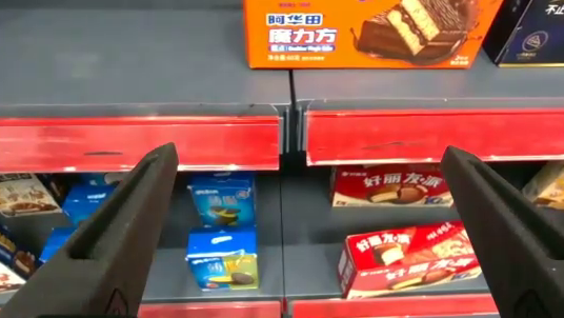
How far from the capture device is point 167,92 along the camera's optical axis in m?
0.249

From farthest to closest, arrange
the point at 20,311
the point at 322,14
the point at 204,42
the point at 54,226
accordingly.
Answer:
the point at 54,226 → the point at 204,42 → the point at 322,14 → the point at 20,311

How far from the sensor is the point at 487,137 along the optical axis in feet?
0.818

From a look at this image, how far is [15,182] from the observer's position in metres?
0.567

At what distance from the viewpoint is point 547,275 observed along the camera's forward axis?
72 mm

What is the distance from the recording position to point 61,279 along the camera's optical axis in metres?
0.070

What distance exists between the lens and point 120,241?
0.264ft

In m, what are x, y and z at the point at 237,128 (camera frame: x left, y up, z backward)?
(0.031, 0.021, -0.243)

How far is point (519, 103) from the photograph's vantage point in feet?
0.796

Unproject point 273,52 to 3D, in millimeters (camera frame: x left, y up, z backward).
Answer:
(6, 78, -253)

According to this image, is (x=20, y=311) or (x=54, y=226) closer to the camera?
(x=20, y=311)

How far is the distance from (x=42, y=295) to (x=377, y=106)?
0.221 meters

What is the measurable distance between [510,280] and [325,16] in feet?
0.654

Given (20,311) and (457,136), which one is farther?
(457,136)

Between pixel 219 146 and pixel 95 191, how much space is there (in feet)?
1.292

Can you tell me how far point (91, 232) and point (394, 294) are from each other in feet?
1.749

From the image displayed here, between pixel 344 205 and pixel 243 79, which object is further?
pixel 344 205

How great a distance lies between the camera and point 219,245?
1.478 ft

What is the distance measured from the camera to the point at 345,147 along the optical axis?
25.3 cm

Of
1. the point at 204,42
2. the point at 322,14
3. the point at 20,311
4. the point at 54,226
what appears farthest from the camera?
the point at 54,226

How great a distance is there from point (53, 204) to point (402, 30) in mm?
633

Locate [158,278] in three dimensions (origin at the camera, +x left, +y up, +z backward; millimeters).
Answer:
(190, -184, -527)

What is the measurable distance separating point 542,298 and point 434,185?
1.827 ft
